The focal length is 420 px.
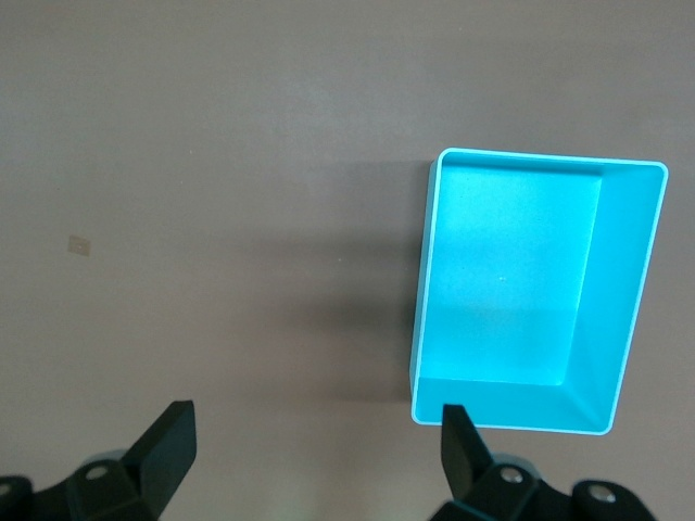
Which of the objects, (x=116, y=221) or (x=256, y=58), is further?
(x=116, y=221)

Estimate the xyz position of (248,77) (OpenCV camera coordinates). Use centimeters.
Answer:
(-12.6, -22.8, 51.5)

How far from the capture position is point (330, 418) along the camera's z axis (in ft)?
1.997

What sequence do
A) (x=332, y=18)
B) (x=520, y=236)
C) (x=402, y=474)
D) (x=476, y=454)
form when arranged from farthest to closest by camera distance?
(x=402, y=474)
(x=520, y=236)
(x=332, y=18)
(x=476, y=454)

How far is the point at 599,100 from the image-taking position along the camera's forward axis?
0.514 metres

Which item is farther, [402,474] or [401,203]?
[402,474]

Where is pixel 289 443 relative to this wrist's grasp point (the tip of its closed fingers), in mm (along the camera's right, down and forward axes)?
(-79, 208, 455)

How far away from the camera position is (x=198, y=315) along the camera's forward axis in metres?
0.580

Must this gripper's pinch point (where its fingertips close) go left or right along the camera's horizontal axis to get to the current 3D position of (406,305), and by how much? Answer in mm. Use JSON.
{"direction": "right", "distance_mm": 87}

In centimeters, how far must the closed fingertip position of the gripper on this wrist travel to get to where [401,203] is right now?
41.1

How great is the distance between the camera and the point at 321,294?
22.47 inches

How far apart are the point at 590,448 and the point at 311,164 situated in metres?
0.572

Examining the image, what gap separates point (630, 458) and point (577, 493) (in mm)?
672

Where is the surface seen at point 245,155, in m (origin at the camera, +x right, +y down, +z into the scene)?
(-0.133, -0.136, 0.535)

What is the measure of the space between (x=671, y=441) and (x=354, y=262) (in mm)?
533

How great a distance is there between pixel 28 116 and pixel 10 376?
1.209 ft

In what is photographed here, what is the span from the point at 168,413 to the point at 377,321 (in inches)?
17.76

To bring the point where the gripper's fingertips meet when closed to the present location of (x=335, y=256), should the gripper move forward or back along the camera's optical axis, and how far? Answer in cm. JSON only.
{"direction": "forward", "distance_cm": 39.6}

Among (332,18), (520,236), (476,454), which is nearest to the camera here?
(476,454)

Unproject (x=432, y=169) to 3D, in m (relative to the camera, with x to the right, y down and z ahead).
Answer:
(0.098, -0.110, 0.501)

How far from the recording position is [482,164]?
520 mm

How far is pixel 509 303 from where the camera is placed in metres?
0.567

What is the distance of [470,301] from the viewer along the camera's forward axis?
0.567m

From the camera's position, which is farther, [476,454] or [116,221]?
[116,221]

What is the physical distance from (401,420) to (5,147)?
25.41 inches

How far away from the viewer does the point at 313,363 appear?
591mm

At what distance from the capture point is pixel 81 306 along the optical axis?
0.580 meters
